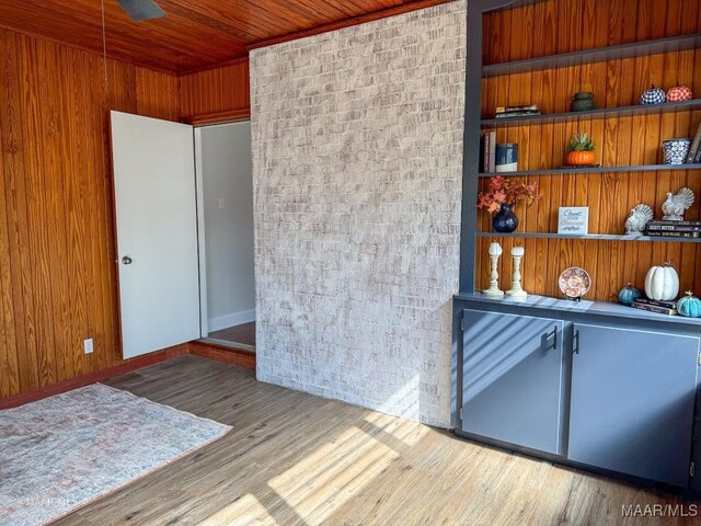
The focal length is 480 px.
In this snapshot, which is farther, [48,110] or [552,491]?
[48,110]

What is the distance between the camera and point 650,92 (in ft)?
7.68

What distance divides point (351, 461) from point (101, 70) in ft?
11.5

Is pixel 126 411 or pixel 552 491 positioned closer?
pixel 552 491

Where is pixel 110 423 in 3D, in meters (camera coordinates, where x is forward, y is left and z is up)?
(3.06, 1.54, -1.03)

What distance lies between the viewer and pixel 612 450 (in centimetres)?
238

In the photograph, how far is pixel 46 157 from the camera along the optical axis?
137 inches

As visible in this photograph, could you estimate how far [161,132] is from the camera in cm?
407

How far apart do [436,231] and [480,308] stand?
533 millimetres

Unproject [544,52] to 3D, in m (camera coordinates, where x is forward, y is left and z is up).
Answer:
(2.68, -1.09, 1.18)

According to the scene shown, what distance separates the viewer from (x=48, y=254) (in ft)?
11.6

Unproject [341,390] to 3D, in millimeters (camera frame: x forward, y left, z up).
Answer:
(3406, 66, -910)

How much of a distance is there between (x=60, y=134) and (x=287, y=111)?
1718 millimetres

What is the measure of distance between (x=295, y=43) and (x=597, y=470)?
10.6 ft

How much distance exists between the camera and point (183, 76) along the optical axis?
14.3ft

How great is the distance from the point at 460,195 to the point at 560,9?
1.13 metres

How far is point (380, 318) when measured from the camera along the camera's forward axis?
3.18 metres

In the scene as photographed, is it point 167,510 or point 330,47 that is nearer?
point 167,510

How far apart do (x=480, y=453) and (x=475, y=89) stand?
207cm

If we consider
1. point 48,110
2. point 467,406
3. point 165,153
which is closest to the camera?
point 467,406

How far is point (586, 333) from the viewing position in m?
2.40

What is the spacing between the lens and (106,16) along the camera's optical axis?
301 centimetres

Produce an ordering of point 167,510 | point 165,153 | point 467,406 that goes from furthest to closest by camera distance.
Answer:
point 165,153 > point 467,406 > point 167,510
